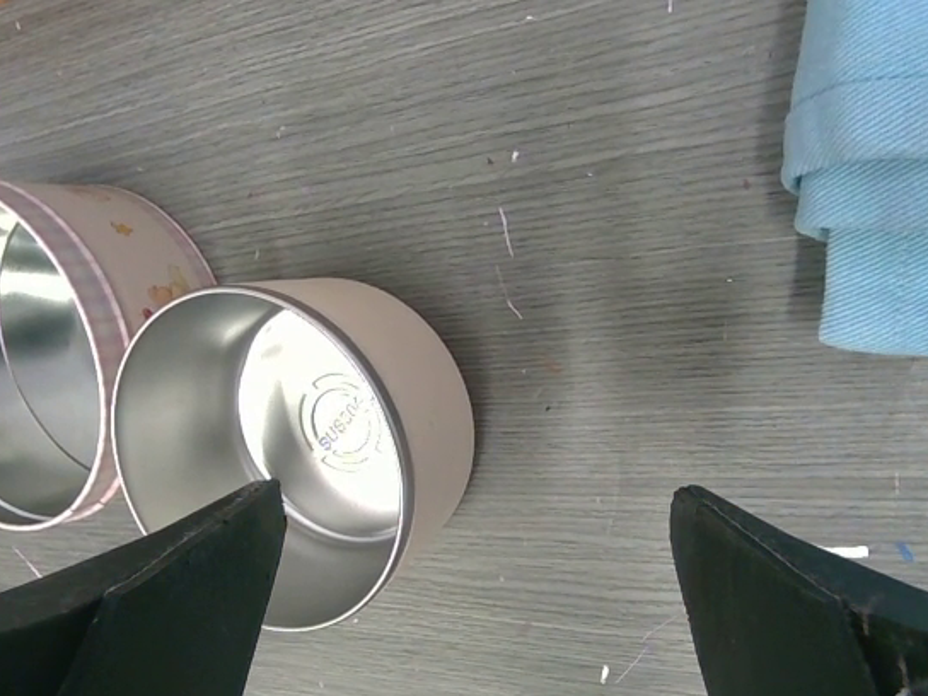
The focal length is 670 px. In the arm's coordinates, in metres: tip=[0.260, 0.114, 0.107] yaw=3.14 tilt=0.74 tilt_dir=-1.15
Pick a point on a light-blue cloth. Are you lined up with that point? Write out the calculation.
Light-blue cloth: pixel (911, 128)
Where the gripper would land if lowered vertically: (574, 413)
Offset right in the image ≈ 0.085 m
Offset up in the image ≈ 0.080 m
Image right, in the arm's axes = (cos(yaw), sin(yaw)) = (cos(3.14), sin(3.14)) = (-1.000, 0.002)
Image up, in the arm's axes = (-sin(yaw), cos(yaw)) = (-0.002, -1.000)
Move = offset right × image right + offset up × image up = 0.085 × (-1.000, 0.002) + 0.080 × (-0.002, -1.000) = (-0.085, -0.080) m
Goal = tip + move = (0.260, 0.114) + (-0.085, -0.080) = (0.175, 0.034) m
Distance to move = √((-0.085)² + (-0.080)²) = 0.117 m
Lined up (within 0.02 m)? 0.117 ≥ 0.02, so no
